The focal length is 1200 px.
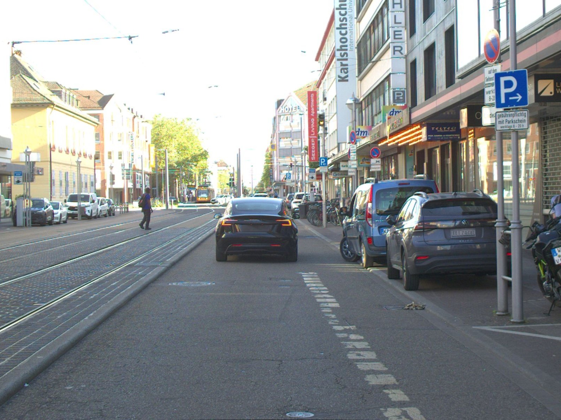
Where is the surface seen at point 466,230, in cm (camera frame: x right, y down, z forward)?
(278, 31, 1797)

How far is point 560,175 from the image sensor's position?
88.0 ft

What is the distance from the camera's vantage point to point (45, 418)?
27.5 ft

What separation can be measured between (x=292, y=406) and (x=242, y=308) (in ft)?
25.0

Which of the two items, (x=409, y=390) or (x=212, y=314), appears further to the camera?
(x=212, y=314)

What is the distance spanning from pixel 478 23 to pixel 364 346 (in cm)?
2057

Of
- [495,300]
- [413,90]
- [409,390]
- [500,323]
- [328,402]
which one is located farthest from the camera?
[413,90]

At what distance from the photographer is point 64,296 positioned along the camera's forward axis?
1756cm

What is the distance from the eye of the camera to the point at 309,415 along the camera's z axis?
334 inches

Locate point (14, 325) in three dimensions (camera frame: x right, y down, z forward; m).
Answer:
(-3.04, 1.31, 13.70)

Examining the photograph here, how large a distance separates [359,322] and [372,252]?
10.2 m

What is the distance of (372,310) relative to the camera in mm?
16323

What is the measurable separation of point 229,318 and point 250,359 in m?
3.80

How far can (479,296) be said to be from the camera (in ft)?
58.4

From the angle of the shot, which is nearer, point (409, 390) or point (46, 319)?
point (409, 390)

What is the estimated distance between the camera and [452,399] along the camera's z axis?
915cm

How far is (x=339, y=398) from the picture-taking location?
9070 mm

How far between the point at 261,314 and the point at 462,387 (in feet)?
19.9

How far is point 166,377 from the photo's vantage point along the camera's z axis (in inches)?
397

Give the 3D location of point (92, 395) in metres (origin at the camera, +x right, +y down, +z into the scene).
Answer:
(-1.46, 1.43, 9.32)

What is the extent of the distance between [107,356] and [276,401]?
9.63ft

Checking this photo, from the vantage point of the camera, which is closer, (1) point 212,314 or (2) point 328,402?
(2) point 328,402

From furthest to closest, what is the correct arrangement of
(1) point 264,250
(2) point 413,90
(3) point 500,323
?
(2) point 413,90 → (1) point 264,250 → (3) point 500,323
